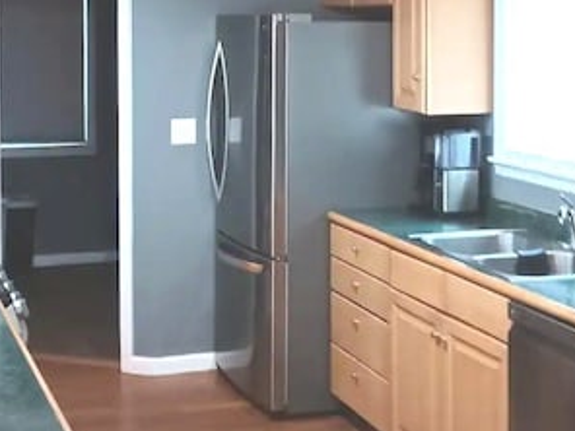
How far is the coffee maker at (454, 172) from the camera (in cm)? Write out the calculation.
Endpoints: (454, 126), (454, 217)
Physical span ≈ 37.3 cm
Span in pixels = 217 - 126 = 91 px
Focal length ≈ 1160 px
Depth = focal length * physical span / span in pixels = 1160 * 37.3 / 91 = 475.5 cm
